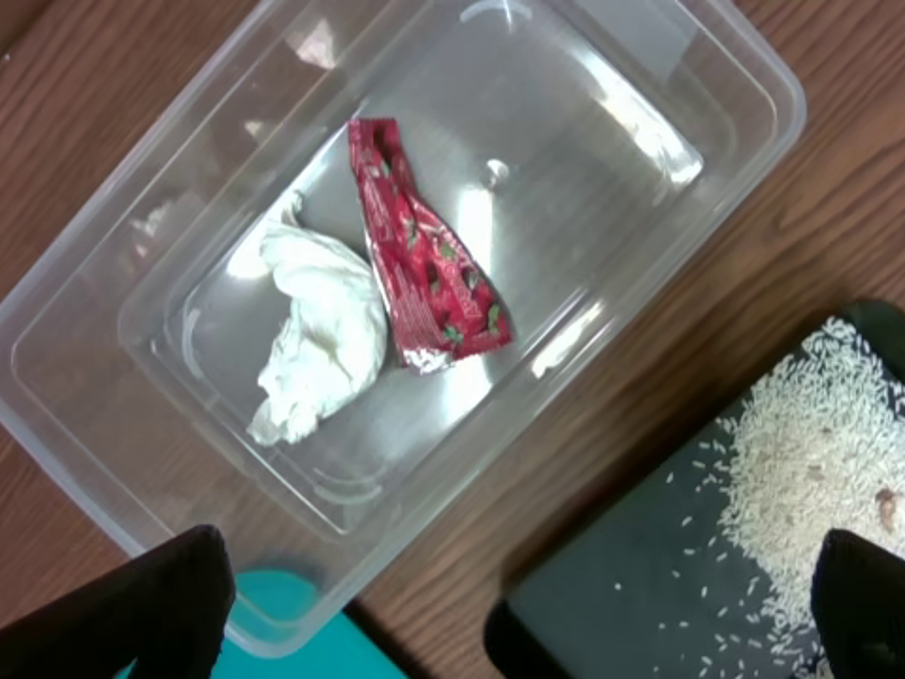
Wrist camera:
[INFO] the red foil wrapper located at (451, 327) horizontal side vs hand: left
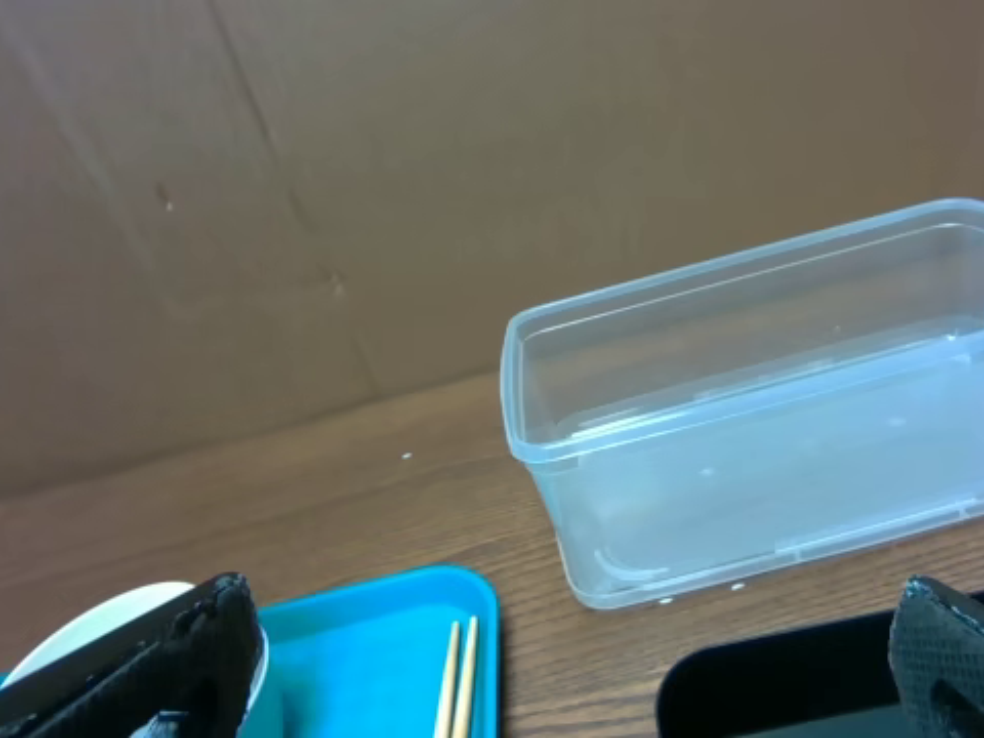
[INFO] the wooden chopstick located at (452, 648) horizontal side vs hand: left
